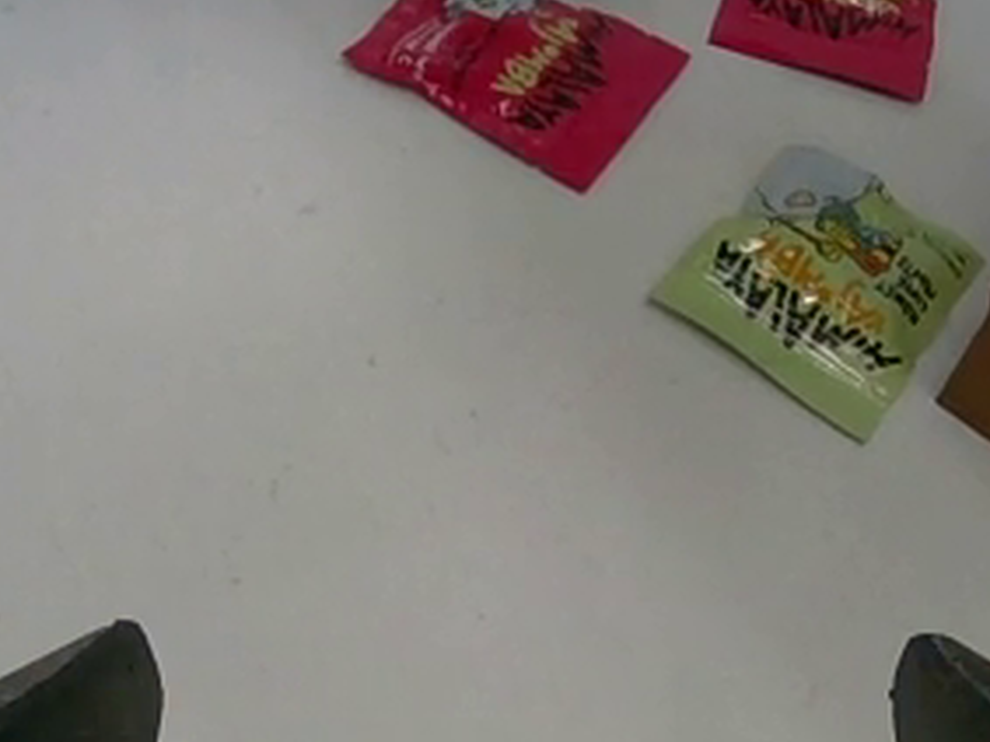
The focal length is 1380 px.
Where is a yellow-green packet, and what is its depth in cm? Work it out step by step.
Pixel: (827, 281)
Edges: (735, 218), (925, 349)
Span in the image = sqrt((925 - 735)**2 + (349 - 218)**2) = 231 px
Physical span ~ 8.2 cm
Depth = focal length * physical span / span in the image = 1380 * 8.2 / 231 = 49.0 cm
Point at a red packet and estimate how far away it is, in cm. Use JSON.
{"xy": [554, 82], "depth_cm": 51.3}
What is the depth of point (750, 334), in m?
0.47
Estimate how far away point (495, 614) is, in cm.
40.5
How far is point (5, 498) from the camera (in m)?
0.40
